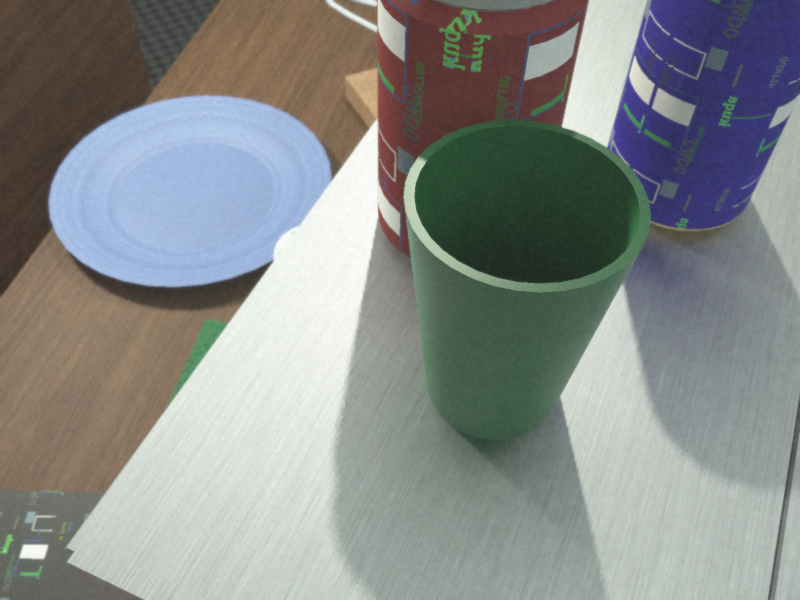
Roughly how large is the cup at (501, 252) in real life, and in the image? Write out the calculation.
True size ≈ 10.1 cm
Opposite edges: (427, 388), (569, 129)
Size in the image = √((569 - 427)² + (388 - 129)²) = 295 px
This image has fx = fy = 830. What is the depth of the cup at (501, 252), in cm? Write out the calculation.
Distance = focal length · true size / size in the image = 830 · 10.1 / 295 = 28.4 cm
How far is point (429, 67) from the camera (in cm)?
26.7
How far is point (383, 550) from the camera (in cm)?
26.8
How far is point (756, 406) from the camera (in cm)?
30.6
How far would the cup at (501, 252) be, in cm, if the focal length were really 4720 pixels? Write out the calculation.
Distance = focal length · true size / size in the image = 4720 · 10.1 / 295 = 161.6 cm
